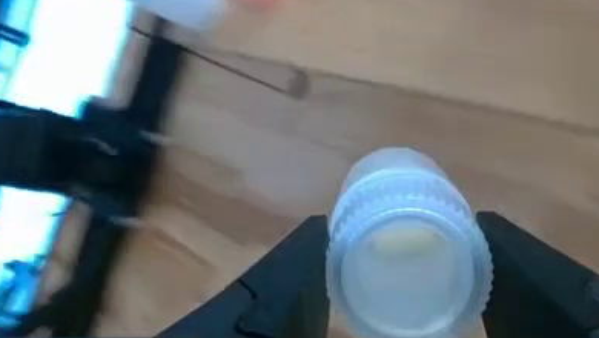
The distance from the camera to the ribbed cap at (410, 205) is 3.2 inches.
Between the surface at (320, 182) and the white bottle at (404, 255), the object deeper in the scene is the surface at (320, 182).
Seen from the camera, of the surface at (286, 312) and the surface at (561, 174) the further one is the surface at (561, 174).
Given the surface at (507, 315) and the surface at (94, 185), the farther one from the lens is the surface at (94, 185).
